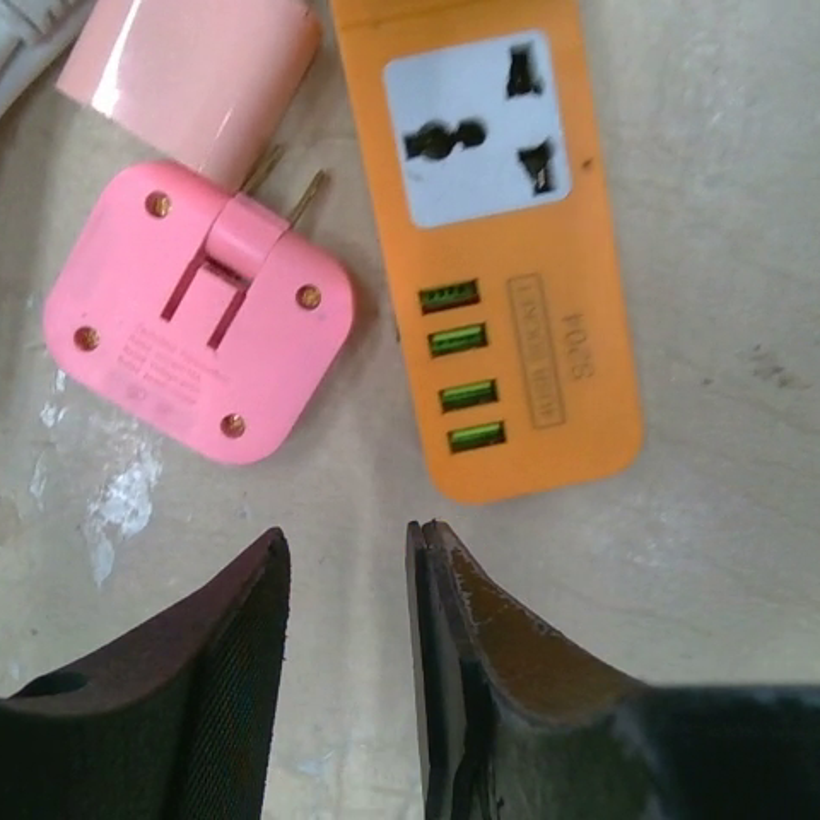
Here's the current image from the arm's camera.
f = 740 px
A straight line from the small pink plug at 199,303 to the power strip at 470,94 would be 76 mm long.
